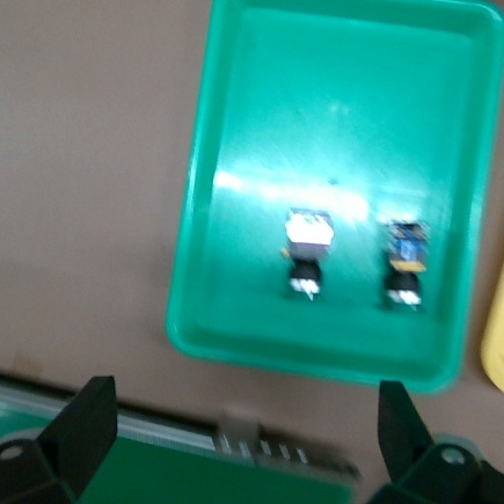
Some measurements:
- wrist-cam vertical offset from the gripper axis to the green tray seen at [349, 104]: 14.1 centimeters up
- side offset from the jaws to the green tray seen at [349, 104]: 7.4 centimeters right
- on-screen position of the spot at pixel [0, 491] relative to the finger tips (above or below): below
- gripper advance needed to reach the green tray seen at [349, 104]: 25.5 centimeters
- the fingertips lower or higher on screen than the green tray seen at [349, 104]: lower
